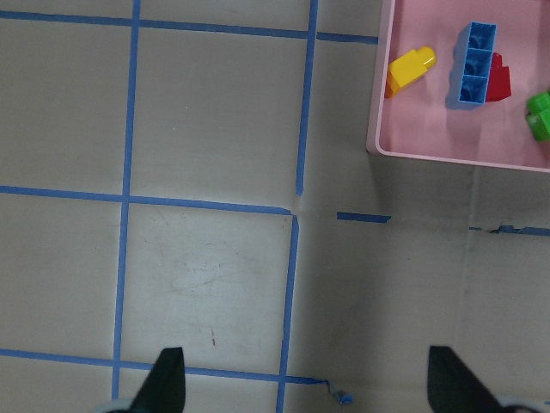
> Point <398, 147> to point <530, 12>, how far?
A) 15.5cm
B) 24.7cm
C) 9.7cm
B)
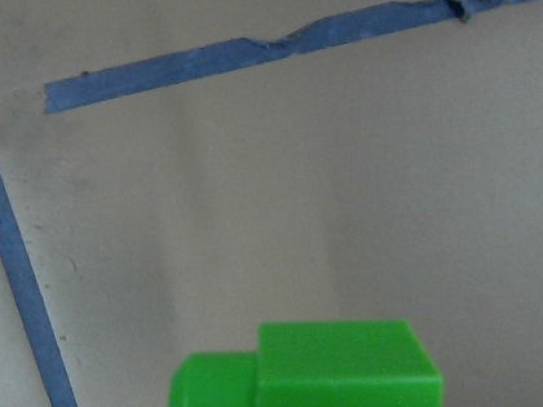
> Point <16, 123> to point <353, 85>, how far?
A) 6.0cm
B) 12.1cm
B)
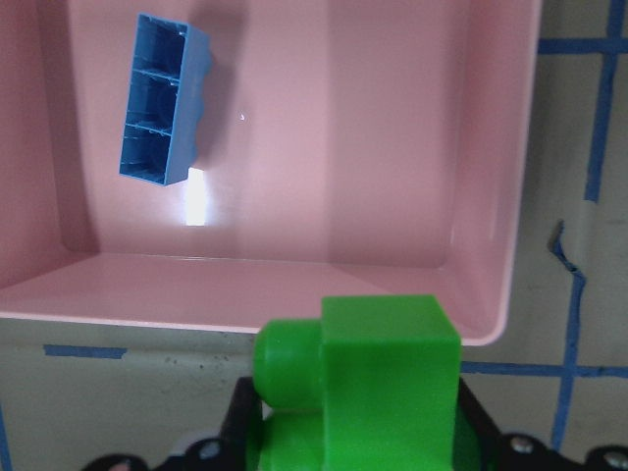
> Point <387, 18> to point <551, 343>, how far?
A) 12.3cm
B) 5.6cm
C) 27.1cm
C)
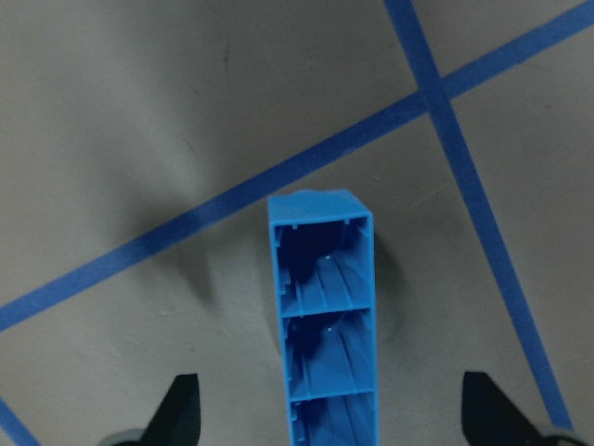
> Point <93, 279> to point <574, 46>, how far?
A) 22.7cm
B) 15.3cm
A)
